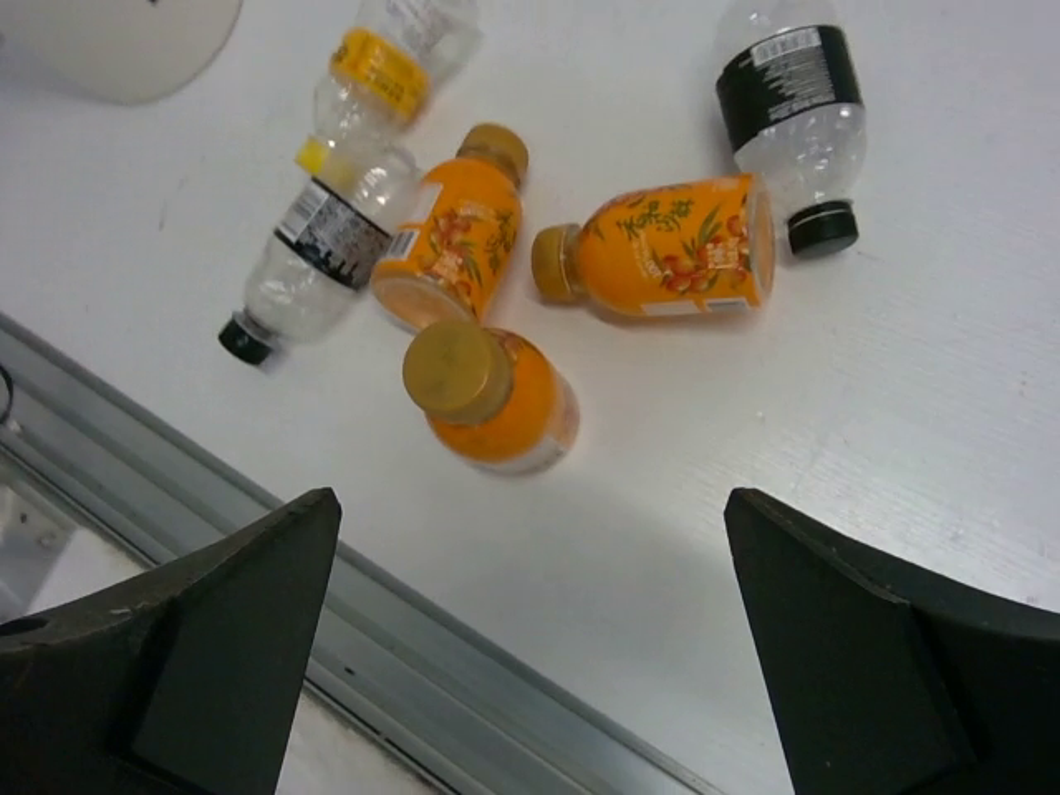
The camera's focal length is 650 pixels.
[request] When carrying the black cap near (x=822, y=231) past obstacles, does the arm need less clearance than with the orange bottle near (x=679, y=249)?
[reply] yes
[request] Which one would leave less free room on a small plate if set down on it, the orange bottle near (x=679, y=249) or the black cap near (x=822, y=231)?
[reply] the orange bottle
